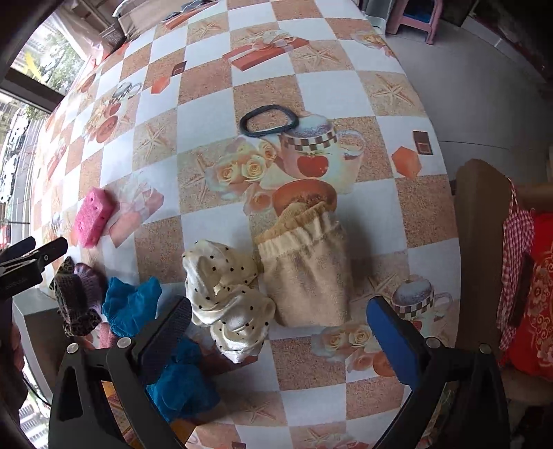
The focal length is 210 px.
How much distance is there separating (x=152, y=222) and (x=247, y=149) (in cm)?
11.9

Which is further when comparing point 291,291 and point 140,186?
point 140,186

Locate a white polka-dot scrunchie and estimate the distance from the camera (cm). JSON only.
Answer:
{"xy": [228, 297], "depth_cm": 13.6}

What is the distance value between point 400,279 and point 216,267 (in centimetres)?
15.3

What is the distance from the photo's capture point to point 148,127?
0.632 feet

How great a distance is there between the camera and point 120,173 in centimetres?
19.6

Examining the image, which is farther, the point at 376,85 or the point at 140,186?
the point at 140,186

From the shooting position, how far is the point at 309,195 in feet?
0.569

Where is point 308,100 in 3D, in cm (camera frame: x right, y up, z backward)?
(2.9, 13.0, -17.3)

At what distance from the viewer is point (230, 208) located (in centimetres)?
18.1

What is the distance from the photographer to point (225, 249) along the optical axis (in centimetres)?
15.3

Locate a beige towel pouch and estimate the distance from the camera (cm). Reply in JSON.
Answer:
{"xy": [306, 276], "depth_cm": 14.9}

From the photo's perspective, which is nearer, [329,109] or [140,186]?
[329,109]

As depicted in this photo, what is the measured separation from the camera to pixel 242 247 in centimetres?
17.9

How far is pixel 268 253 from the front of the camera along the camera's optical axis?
156 millimetres

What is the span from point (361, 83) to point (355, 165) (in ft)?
0.321

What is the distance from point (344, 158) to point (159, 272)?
20.6cm

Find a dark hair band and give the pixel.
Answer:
[268,119]

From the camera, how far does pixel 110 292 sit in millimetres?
155

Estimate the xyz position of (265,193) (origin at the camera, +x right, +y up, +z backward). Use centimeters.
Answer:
(-1.1, 3.6, -17.8)
